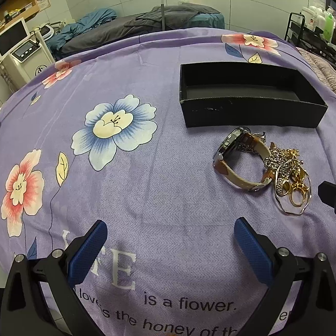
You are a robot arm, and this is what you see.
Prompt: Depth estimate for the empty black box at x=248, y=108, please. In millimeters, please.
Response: ~151mm.

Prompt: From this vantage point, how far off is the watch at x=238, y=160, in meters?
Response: ~0.156m.

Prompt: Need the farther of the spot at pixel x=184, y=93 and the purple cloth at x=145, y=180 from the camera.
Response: The spot at pixel x=184, y=93.

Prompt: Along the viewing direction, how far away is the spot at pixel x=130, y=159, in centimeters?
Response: ~18.2cm.

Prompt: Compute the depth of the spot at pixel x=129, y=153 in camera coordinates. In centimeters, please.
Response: ~18.7cm.

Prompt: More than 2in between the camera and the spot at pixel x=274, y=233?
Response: Yes.

